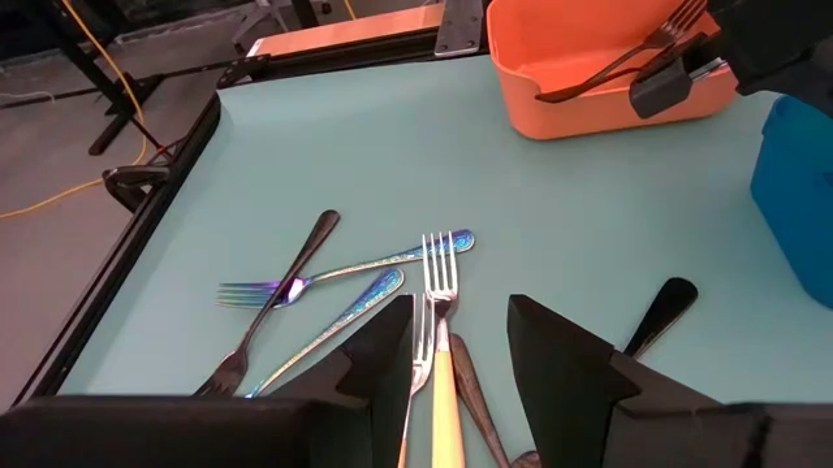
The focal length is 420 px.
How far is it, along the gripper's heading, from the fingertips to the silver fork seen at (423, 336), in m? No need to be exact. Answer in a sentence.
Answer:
The forward offset of the silver fork seen at (423, 336) from the gripper's fingertips along the gripper's axis is 0.15 metres.
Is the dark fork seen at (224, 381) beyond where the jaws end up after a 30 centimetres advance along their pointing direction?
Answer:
No
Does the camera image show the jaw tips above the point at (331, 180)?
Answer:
No.
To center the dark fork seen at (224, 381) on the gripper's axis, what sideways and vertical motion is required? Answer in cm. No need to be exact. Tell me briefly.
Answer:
You'd move 15 centimetres to the left and 14 centimetres down.
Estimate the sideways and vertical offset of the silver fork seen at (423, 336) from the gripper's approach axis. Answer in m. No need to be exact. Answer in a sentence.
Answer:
It's 0.01 metres to the left and 0.11 metres down in the gripper's frame.
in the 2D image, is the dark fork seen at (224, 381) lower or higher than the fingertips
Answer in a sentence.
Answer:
In the 2D image, the dark fork seen at (224, 381) appears lower than the fingertips.
